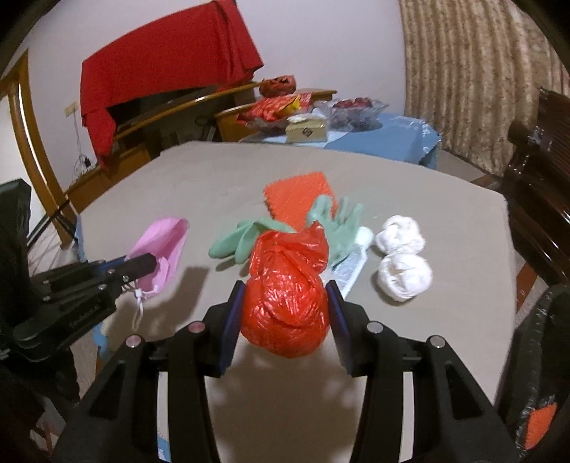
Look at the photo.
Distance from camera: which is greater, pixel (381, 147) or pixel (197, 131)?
pixel (197, 131)
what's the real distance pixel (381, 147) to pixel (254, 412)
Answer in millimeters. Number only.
623
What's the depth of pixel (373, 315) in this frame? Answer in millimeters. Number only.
200
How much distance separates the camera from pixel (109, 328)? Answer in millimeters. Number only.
220
